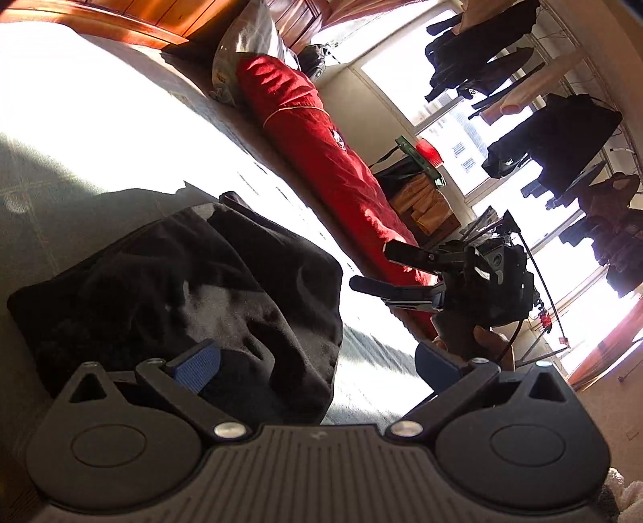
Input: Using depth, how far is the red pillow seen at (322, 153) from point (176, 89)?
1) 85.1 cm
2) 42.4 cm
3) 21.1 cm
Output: 2
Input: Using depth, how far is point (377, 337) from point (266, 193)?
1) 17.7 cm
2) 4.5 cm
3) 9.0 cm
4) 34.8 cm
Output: 4
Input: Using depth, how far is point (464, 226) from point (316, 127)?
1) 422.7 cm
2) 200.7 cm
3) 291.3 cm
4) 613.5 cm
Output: 2
